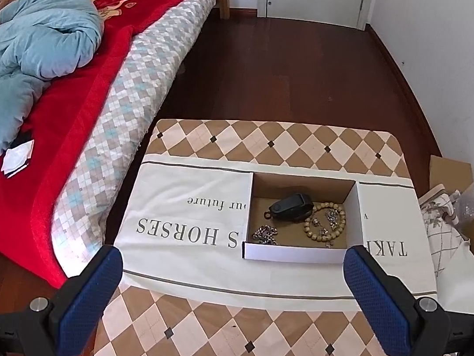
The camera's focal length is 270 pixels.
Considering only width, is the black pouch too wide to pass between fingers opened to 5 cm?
Yes.
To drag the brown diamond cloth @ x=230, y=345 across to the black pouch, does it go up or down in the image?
Up.
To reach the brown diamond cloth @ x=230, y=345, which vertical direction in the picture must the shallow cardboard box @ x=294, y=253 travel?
Down.
